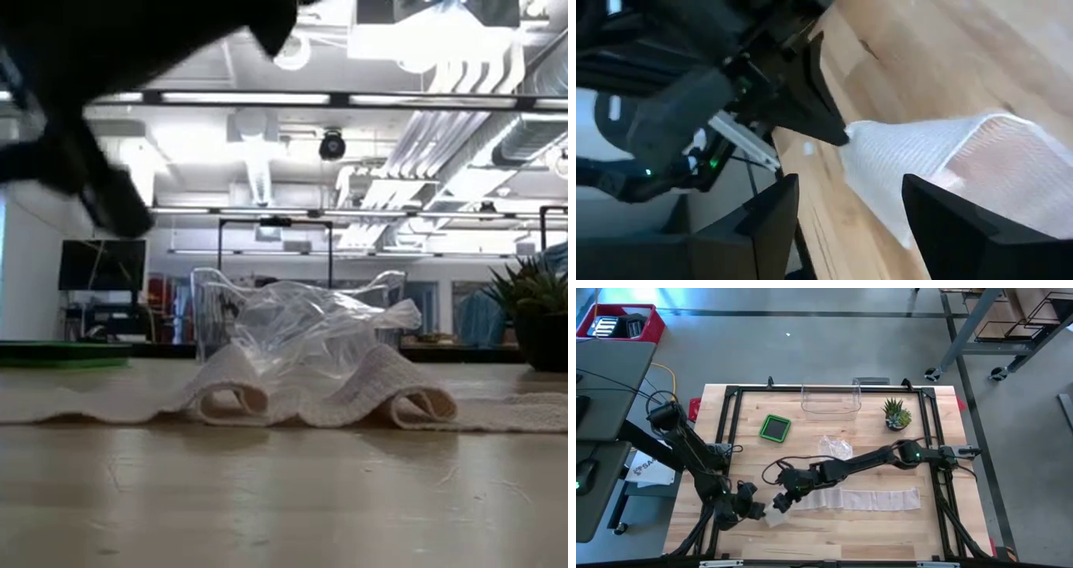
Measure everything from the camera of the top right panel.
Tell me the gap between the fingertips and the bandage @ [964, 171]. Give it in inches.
4.3 in.
